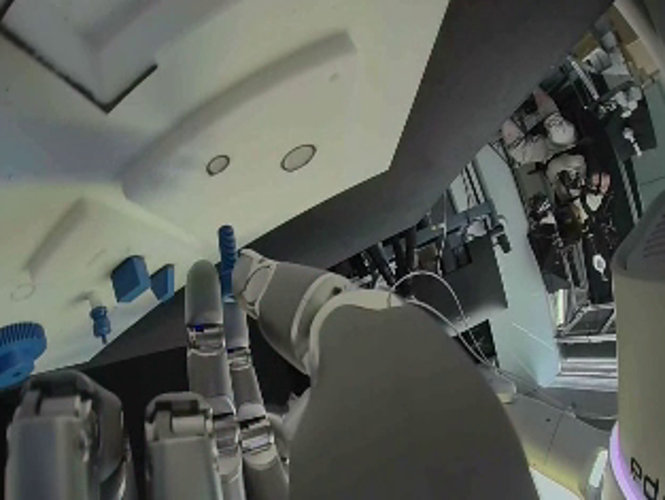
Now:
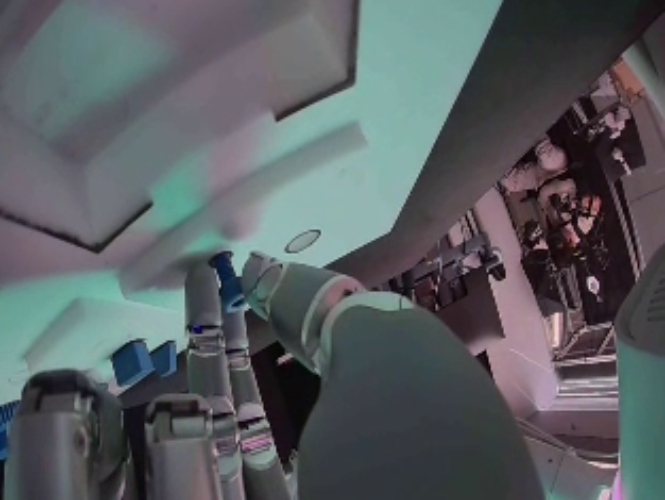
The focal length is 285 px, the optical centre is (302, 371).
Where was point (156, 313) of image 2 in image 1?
[156, 225]
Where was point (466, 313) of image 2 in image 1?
[469, 281]
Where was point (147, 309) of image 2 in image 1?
[148, 218]
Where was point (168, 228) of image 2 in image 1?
[169, 128]
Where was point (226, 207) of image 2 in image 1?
[223, 107]
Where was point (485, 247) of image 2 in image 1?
[490, 216]
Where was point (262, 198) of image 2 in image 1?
[257, 98]
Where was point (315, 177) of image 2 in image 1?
[307, 82]
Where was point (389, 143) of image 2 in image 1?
[380, 59]
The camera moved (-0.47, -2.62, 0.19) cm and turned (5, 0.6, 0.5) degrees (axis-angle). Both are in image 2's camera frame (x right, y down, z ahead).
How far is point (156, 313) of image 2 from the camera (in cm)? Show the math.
Match in image 1: (156, 225)
Lens distortion: too large to triangulate
Estimated depth ~ 13.7 cm
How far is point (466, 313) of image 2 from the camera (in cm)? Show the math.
Match in image 1: (469, 281)
Lens distortion: too large to triangulate
Estimated depth ~ 134.5 cm
